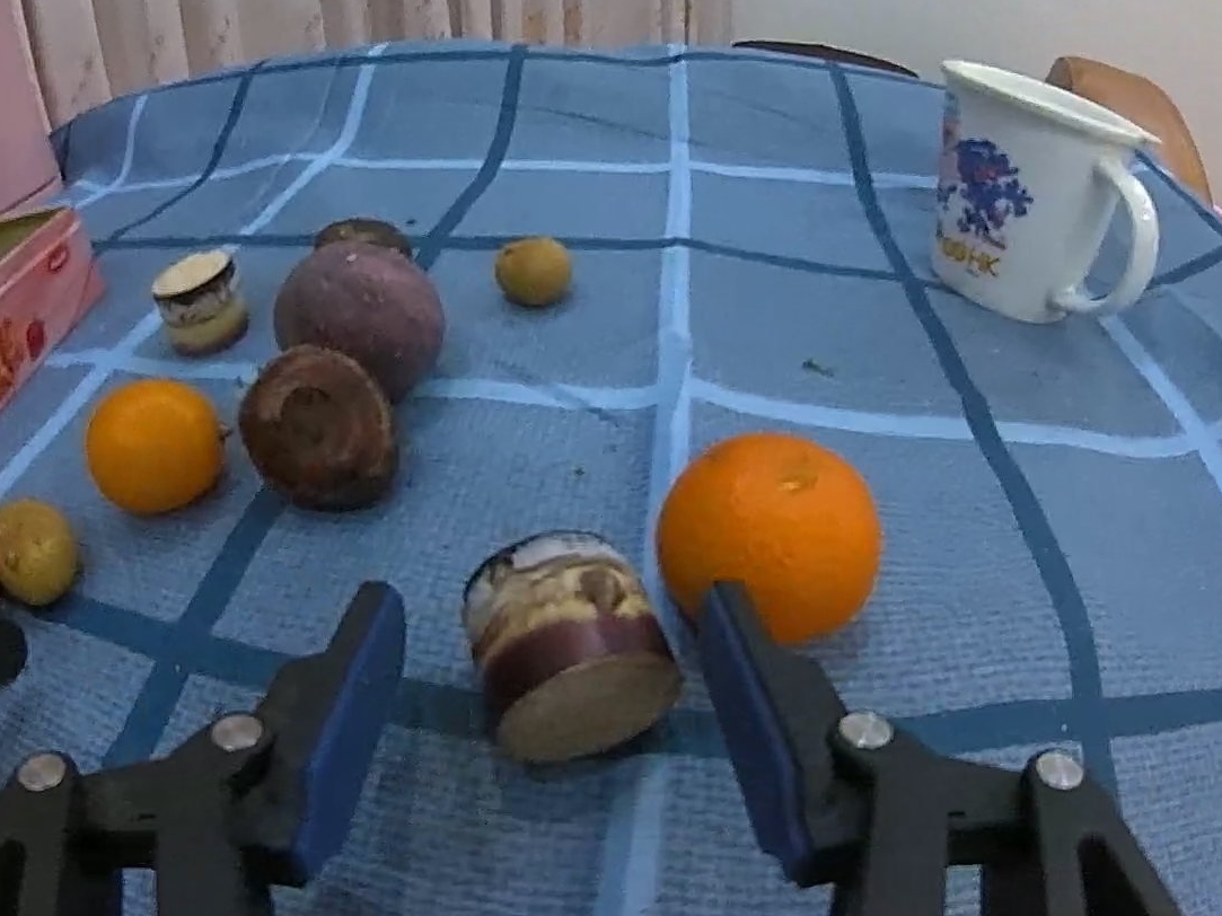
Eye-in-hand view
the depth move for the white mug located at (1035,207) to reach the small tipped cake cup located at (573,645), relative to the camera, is closer
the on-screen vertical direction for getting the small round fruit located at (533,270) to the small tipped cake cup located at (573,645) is down
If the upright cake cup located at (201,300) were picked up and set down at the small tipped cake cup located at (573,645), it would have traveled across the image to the right.
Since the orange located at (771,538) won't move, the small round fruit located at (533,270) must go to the right in the image to meet it.
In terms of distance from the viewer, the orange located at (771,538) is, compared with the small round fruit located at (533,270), closer.
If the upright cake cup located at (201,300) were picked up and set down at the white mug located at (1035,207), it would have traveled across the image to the right.
